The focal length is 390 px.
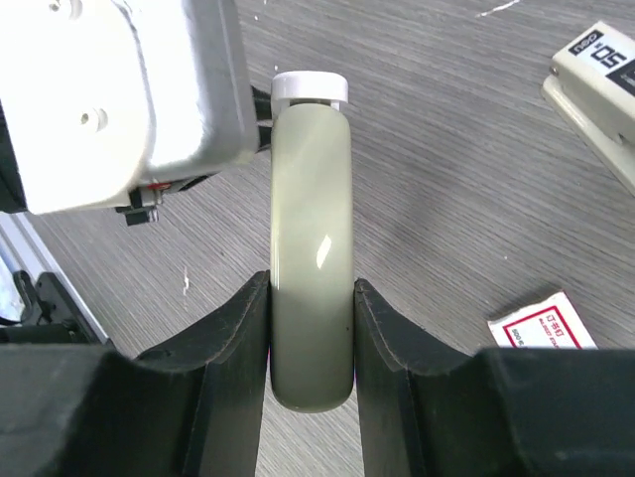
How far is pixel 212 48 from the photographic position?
74 millimetres

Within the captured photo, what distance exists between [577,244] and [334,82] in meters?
0.148

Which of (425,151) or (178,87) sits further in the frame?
(425,151)

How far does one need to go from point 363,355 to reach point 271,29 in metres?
0.287

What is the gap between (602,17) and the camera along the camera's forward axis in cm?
19.9

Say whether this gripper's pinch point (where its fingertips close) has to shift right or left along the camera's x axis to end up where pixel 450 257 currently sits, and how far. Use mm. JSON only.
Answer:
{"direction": "right", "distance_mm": 78}

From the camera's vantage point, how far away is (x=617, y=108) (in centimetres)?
15.8

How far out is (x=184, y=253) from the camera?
328mm

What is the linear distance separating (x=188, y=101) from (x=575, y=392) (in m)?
0.069

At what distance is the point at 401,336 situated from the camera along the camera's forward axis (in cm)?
8.7

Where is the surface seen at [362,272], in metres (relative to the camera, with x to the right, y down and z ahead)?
(0.028, 0.022, 0.247)

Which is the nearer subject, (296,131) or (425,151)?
(296,131)

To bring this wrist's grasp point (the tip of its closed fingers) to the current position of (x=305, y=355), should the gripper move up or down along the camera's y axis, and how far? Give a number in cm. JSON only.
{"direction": "down", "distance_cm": 1.8}

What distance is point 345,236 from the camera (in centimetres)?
12.7

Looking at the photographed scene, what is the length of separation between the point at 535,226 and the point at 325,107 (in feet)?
0.451

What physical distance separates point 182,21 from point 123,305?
0.349 metres

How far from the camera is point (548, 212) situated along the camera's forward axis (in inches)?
7.90

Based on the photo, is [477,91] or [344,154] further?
[477,91]

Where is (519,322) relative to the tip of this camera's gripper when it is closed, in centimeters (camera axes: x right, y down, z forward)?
(10.2, 2.4, 4.1)

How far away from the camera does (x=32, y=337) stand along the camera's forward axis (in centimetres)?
33.5

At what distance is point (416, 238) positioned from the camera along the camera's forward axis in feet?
0.764

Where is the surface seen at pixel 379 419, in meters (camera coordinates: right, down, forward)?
(0.013, 0.040, 0.086)

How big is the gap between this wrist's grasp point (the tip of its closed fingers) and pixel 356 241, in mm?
107

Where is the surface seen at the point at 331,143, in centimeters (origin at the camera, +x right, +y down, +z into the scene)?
(0.4, -3.1, 13.0)

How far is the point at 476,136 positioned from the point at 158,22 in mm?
198

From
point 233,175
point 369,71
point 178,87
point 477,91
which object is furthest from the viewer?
point 233,175

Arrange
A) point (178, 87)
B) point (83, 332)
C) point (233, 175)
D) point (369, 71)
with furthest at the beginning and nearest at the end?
point (83, 332)
point (233, 175)
point (369, 71)
point (178, 87)
